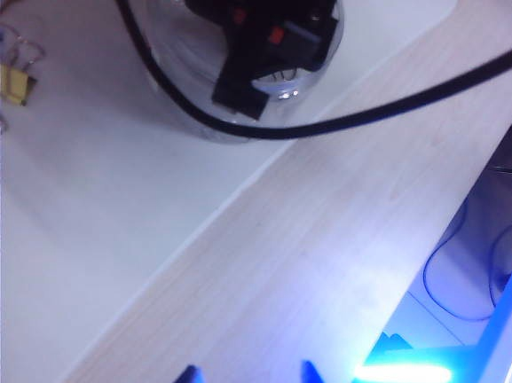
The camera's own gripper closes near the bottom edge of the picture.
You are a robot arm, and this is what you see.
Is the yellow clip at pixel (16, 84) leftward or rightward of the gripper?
left
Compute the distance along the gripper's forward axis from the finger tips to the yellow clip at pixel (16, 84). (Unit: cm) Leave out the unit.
14.3
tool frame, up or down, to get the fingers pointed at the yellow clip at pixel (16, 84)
up
